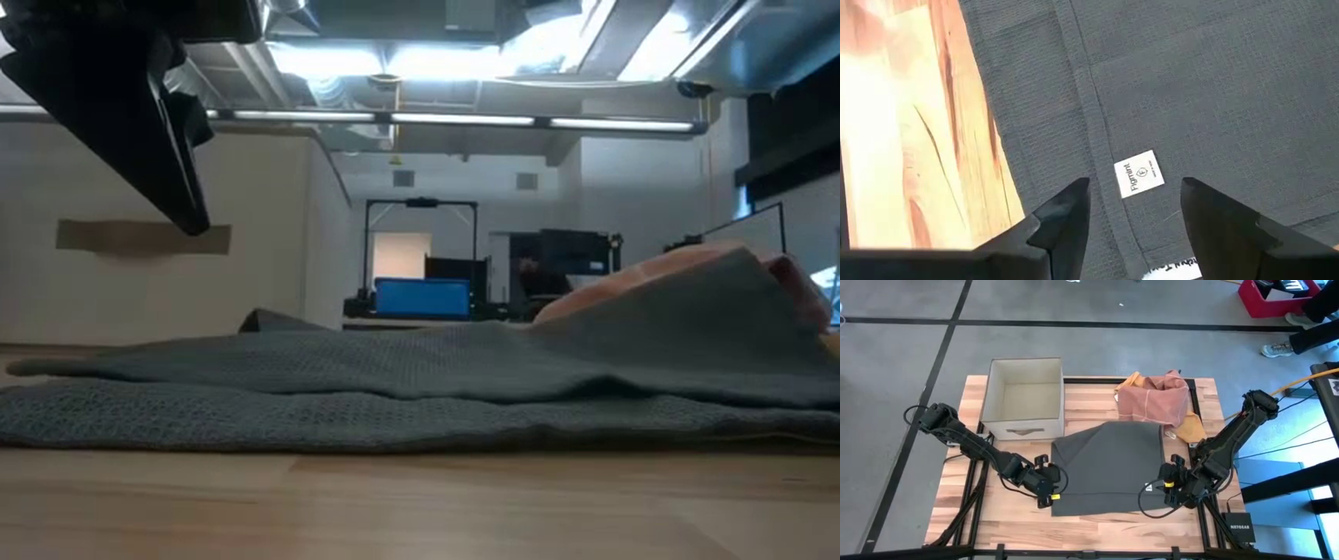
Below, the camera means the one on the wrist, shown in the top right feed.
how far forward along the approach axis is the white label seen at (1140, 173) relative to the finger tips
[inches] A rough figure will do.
4 inches
